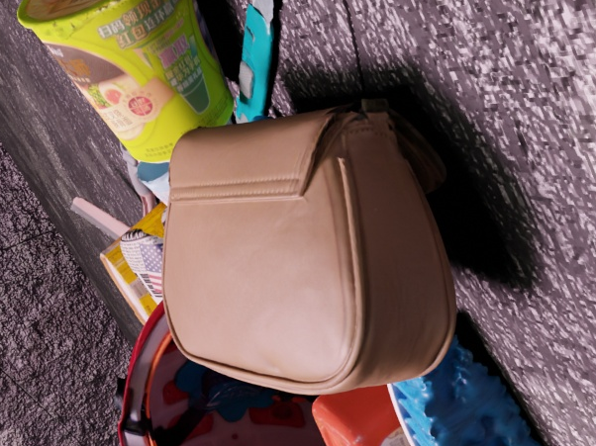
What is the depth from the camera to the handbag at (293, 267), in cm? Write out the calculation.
Opposite edges: (310, 112), (310, 396)
Real size across the view ≈ 15.5 cm
Size in the image = 396 − 112 = 284 px
Focal length ≈ 910 px
Distance = focal length × real size ÷ size in the image = 910 × 15.5 ÷ 284 = 49.7 cm
